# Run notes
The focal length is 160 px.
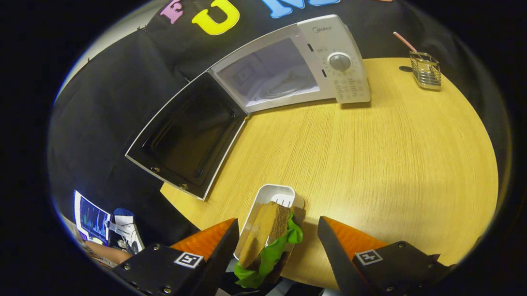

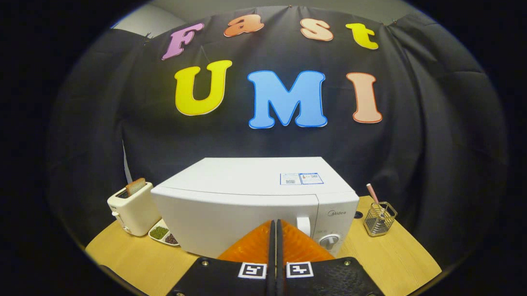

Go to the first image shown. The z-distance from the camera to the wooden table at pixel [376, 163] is 21.2 centimetres.
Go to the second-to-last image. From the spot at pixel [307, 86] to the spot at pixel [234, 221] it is 40.4 centimetres.
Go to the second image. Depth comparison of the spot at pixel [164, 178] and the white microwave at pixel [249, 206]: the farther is the spot at pixel [164, 178].
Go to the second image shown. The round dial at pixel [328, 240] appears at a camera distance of 19.3 centimetres.
